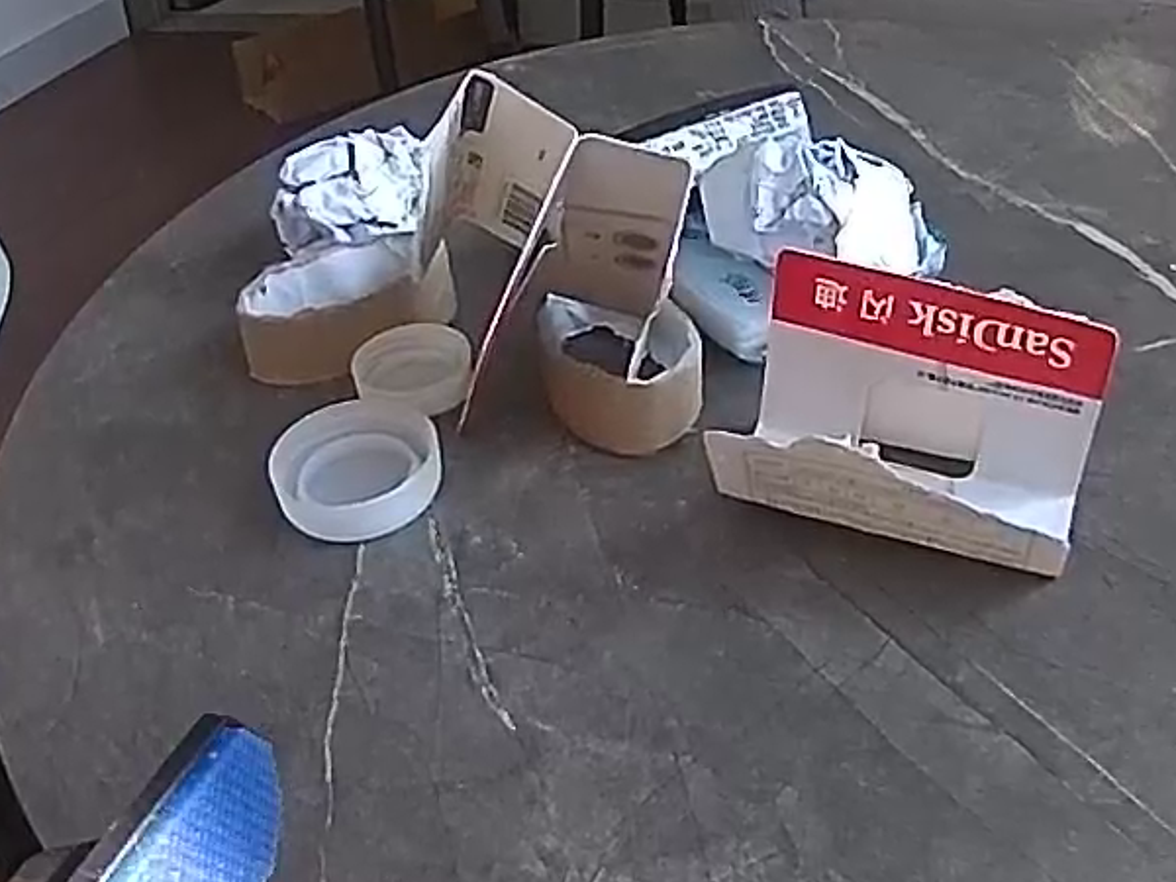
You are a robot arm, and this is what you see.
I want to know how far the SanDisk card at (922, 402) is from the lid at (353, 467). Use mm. 132 mm
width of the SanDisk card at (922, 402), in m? 0.053 m
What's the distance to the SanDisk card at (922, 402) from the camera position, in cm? 26.3 cm
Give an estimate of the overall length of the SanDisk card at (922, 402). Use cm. 7.5 cm
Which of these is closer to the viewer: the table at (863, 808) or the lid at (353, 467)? the table
